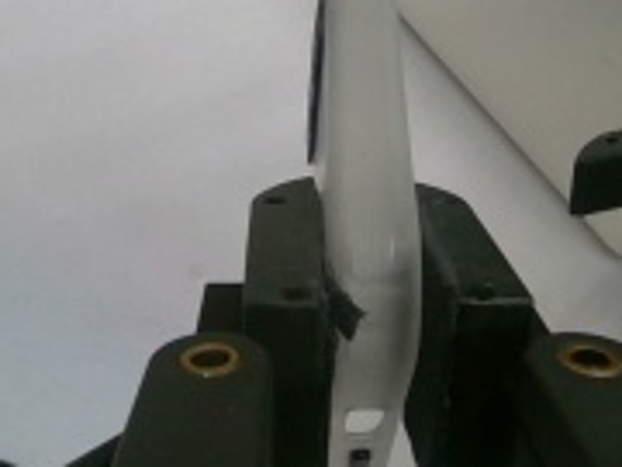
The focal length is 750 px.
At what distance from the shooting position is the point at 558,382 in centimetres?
7.1

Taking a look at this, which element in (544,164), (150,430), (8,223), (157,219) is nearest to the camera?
(150,430)

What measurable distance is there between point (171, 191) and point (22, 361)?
8.4cm

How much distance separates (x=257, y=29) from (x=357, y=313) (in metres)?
0.276

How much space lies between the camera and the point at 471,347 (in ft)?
0.260

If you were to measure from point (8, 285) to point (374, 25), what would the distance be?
17.0 cm

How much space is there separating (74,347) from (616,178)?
0.167 metres

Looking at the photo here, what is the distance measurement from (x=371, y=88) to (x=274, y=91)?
231 millimetres

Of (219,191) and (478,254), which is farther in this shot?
(219,191)

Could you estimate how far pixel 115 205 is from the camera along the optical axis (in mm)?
265

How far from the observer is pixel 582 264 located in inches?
14.07

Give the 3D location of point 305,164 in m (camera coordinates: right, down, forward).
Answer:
(-0.002, -0.029, 0.314)

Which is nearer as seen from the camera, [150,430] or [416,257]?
[150,430]

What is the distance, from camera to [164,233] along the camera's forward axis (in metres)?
0.268

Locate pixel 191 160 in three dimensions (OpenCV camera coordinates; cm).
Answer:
(-4.6, -2.8, 28.9)

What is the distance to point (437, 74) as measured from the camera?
38.0 centimetres

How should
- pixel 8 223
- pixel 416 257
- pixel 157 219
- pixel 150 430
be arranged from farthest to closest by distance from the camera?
pixel 157 219 → pixel 8 223 → pixel 416 257 → pixel 150 430

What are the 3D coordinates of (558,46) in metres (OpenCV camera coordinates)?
(0.108, -0.082, 0.335)

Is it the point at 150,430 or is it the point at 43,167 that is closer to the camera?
the point at 150,430

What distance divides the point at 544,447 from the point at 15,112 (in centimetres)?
24.3

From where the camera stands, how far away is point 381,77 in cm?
10.2

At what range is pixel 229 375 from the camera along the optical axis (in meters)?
0.072

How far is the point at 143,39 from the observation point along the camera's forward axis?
30.9cm
